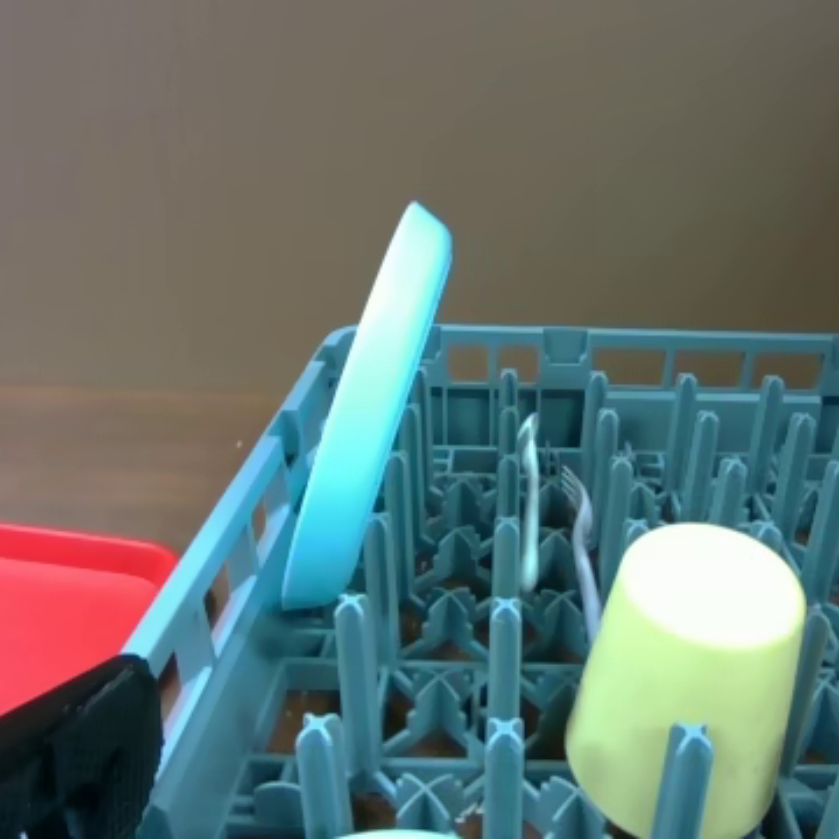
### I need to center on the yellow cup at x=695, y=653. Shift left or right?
right

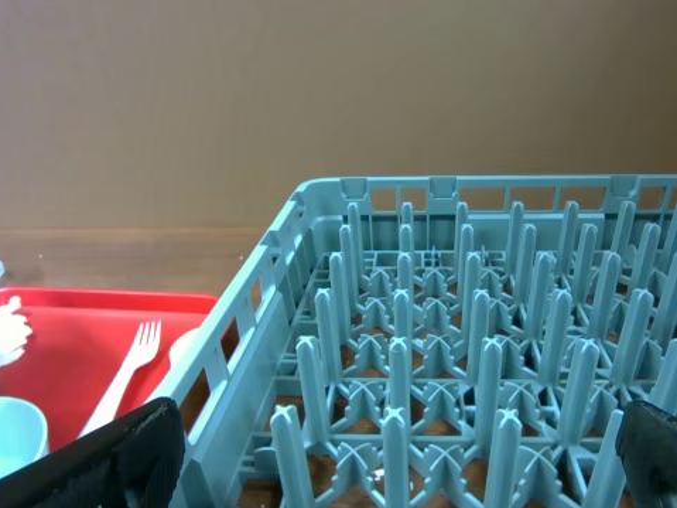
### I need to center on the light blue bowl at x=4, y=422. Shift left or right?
left

